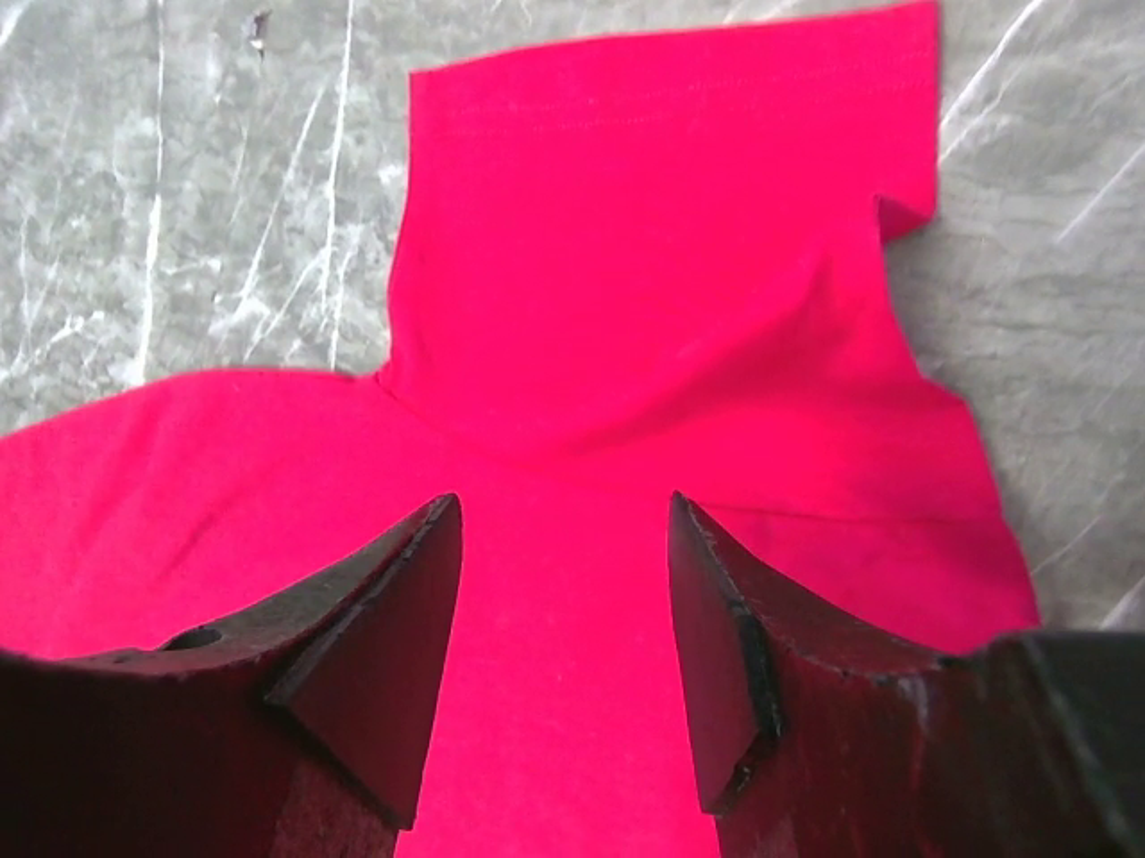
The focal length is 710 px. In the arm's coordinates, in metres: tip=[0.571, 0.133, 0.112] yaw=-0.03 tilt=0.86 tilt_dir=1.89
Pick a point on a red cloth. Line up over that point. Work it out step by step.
Red cloth: at (641, 311)
Where the gripper would land: (674, 461)
Error right in the image ≈ -0.011 m
Error up in the image ≈ 0.050 m
Image right, in the arm's axes = (cos(yaw), sin(yaw)) = (cos(-0.03), sin(-0.03)) = (1.000, -0.030)
Image up, in the arm's axes = (-sin(yaw), cos(yaw)) = (0.030, 1.000)
Move = error right × image right + error up × image up = -0.011 × (1.000, -0.030) + 0.050 × (0.030, 1.000) = (-0.009, 0.050) m
Target = tip + move = (0.571, 0.133) + (-0.009, 0.050) = (0.562, 0.183) m
Length of the move = √((-0.009)² + 0.050²) = 0.051 m
Lined up already (within 0.02 m)? 0.051 ≥ 0.02, so no
